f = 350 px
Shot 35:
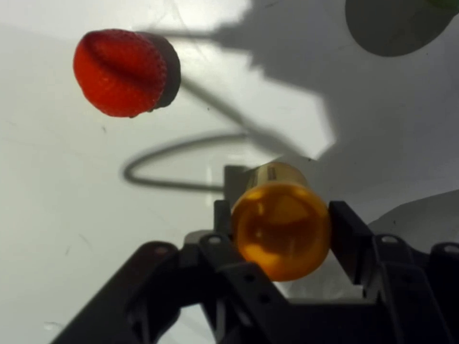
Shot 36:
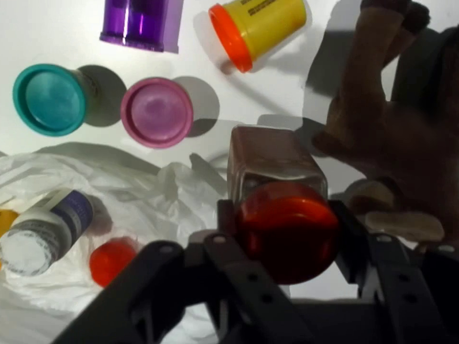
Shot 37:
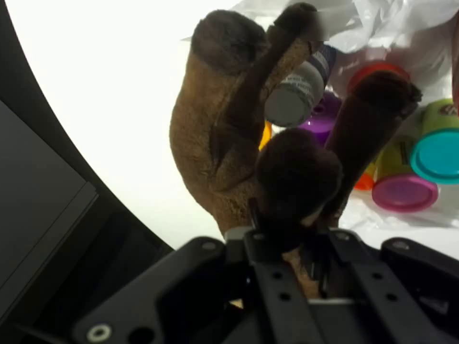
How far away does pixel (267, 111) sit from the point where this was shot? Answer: Roughly 258 mm from the viewpoint.
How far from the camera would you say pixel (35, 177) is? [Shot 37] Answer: Its depth is about 2060 mm.
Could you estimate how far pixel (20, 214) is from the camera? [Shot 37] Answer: That's 1960 mm.
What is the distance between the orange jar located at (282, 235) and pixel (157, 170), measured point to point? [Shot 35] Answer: My estimate is 98 mm.
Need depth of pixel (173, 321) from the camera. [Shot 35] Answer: About 119 mm from the camera.
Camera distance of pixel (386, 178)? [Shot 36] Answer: Estimated at 299 mm.
